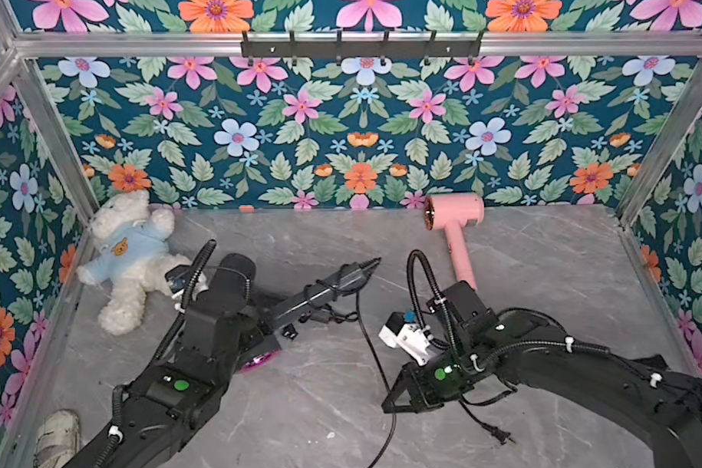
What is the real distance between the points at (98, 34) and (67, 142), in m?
0.26
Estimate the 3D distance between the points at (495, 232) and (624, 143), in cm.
30.6
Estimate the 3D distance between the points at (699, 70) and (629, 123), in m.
0.14
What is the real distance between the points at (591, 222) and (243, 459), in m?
0.88
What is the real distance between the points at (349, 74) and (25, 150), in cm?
61.0
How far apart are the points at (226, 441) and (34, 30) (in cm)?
75.8
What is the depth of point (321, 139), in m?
1.12
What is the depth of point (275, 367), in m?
0.99
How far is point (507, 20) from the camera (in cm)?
93.5
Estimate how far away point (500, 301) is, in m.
1.09
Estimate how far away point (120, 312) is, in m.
0.98
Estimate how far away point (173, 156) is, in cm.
115.5
